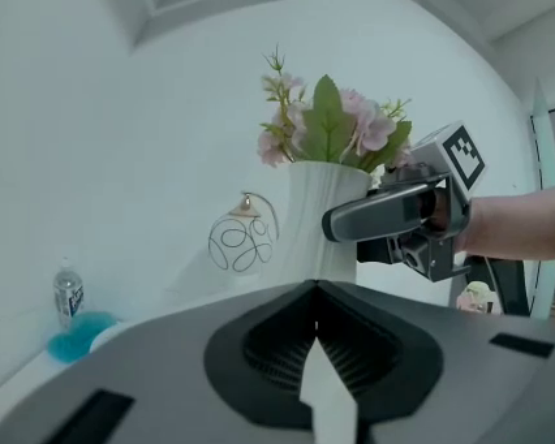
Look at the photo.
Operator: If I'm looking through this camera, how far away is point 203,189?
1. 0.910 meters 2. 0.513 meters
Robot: 2
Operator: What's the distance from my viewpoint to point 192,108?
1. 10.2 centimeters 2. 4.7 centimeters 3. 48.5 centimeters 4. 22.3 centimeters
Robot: 3
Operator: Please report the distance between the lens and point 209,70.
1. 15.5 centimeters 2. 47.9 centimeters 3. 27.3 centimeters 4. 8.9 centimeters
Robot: 2
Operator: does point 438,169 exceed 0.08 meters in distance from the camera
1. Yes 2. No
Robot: 1
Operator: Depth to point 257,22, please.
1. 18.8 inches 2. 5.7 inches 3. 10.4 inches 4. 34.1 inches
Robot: 1
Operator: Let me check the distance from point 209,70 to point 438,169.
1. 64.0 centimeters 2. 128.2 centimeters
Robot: 1
